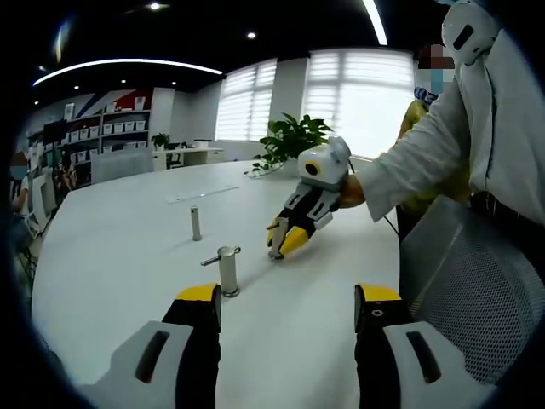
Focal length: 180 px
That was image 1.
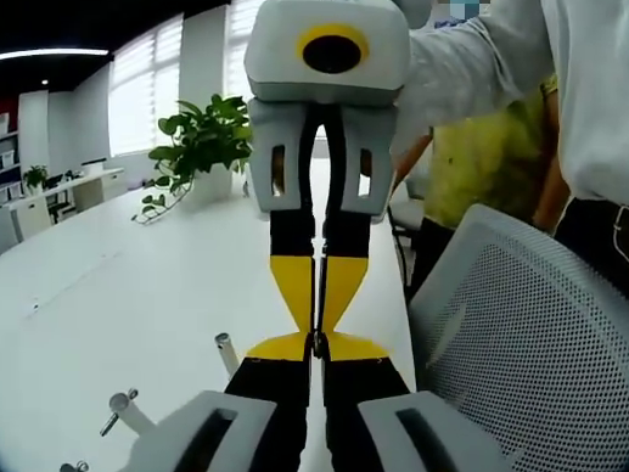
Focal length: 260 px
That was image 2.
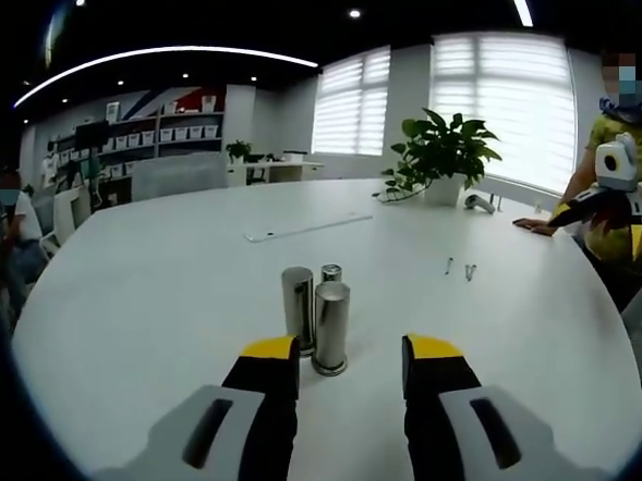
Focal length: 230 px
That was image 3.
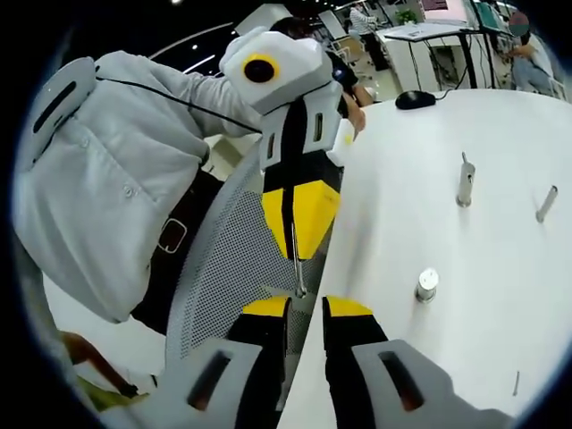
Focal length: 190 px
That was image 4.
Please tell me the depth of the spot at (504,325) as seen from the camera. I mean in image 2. 0.17m.
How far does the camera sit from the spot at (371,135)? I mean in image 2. 0.12m.
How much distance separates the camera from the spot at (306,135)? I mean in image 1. 0.87m.
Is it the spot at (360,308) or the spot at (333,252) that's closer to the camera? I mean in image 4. The spot at (360,308).
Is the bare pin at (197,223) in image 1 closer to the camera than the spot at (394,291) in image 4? No.
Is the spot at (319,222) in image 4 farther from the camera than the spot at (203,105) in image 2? No.
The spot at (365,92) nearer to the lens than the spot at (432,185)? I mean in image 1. No.
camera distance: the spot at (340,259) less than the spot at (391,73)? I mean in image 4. Yes.
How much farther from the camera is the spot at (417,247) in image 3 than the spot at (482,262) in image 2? 0.13m.
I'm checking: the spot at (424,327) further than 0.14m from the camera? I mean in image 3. Yes.
